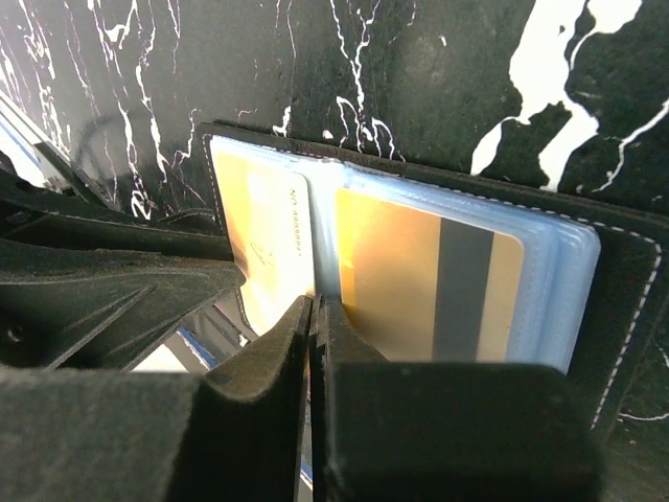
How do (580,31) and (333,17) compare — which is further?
(333,17)

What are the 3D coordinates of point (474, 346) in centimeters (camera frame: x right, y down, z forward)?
(3.6, 2.4, 10.6)

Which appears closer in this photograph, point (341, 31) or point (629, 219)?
point (629, 219)

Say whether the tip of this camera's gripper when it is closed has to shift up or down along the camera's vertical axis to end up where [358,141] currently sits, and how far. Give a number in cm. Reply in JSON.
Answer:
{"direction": "up", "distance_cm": 4.8}

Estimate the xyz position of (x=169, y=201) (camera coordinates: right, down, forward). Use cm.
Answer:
(-9.1, -2.9, 22.5)

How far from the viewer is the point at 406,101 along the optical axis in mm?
100

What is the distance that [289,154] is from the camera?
5.35 inches

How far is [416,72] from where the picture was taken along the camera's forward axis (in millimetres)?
95

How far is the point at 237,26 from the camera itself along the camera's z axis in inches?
5.10

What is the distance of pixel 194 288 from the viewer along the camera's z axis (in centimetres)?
16.6

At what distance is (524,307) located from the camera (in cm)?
9.0

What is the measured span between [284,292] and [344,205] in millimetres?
56

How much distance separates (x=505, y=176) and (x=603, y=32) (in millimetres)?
31

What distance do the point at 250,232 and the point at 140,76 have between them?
97 mm

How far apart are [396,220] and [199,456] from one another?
8.0 centimetres

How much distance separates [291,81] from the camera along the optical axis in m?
0.123

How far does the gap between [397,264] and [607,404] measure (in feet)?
0.267

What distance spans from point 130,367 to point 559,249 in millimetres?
161

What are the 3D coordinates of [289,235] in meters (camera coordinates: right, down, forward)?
(-0.016, -0.007, 0.146)

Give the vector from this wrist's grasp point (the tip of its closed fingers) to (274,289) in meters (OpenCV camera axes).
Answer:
(-0.017, -0.003, 0.018)

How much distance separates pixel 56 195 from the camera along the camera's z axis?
15.5 cm

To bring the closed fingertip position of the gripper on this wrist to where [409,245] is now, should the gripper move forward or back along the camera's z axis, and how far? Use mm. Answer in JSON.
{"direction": "back", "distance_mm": 42}

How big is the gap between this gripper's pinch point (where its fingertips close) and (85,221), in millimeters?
89

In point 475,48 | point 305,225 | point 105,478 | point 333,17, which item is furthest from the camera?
point 305,225

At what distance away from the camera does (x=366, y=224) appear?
0.380 ft

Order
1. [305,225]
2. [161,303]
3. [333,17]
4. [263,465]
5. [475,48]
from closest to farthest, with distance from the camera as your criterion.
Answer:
[263,465] → [475,48] → [333,17] → [305,225] → [161,303]

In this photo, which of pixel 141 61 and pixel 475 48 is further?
pixel 141 61
